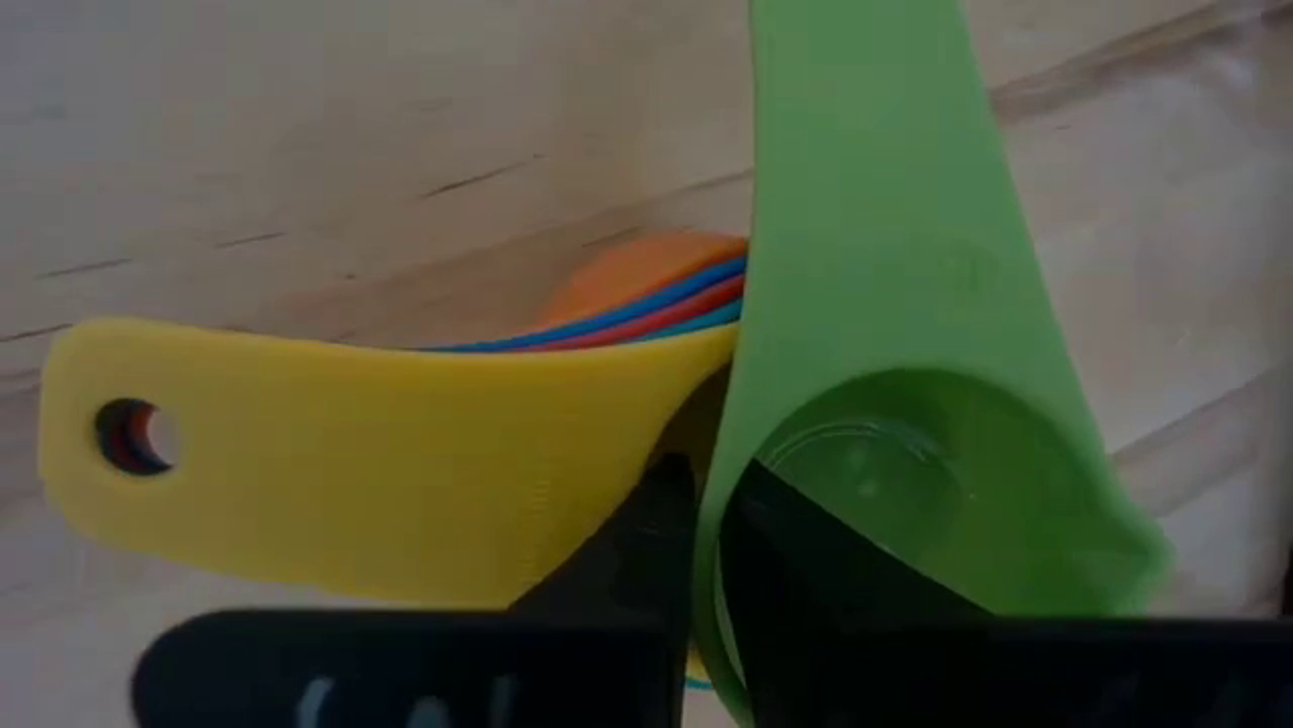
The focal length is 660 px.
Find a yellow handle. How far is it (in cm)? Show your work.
Position in the image: (388, 474)
Edges: (39, 460), (641, 466)
Apparent size = sqrt((641 - 39)^2 + (466 - 460)^2) = 602 px
True size ≈ 7.9 cm
Depth = focal length * true size / apparent size = 660 * 7.9 / 602 = 8.7 cm
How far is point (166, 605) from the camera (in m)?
0.13
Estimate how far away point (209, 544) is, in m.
0.09
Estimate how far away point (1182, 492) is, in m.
0.27
